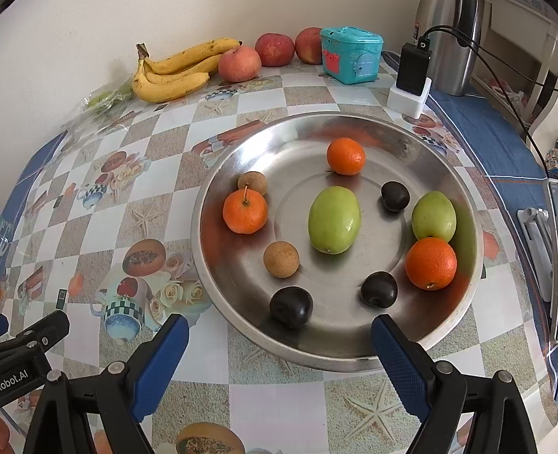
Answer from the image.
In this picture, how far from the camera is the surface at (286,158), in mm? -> 238 millimeters
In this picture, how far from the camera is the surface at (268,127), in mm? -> 226 millimeters
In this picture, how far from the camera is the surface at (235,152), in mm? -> 214 millimeters
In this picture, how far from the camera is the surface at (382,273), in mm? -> 155 millimeters
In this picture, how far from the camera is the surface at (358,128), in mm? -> 228 millimeters
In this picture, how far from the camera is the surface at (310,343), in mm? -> 135 millimeters
